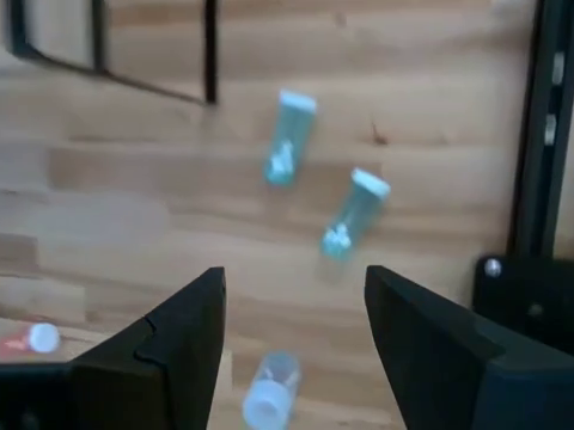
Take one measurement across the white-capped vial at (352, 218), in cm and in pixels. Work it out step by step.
True size ≈ 6.8 cm
Edges: (333, 257), (374, 176)
Apparent size = √((374 − 333)² + (257 − 176)²) = 91 px
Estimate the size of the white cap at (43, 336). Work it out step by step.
True size ≈ 2.7 cm
Edges: (43, 323), (43, 352)
Apparent size = 352 − 323 = 29 px
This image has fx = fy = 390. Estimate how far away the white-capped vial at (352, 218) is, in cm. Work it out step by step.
Distance = focal length × true size ÷ apparent size = 390 × 6.8 ÷ 91 = 29.1 cm
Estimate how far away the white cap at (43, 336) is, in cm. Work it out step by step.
Distance = focal length × true size ÷ apparent size = 390 × 2.7 ÷ 29 = 36.3 cm
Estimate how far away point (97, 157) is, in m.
0.334
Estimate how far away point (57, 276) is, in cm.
36.2
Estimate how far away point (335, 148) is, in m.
0.288
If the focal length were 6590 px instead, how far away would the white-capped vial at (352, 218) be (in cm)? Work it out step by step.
Distance = focal length × true size ÷ apparent size = 6590 × 6.8 ÷ 91 = 492.4 cm
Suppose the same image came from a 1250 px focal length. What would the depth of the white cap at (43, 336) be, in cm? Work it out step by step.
Distance = focal length × true size ÷ apparent size = 1250 × 2.7 ÷ 29 = 116.4 cm
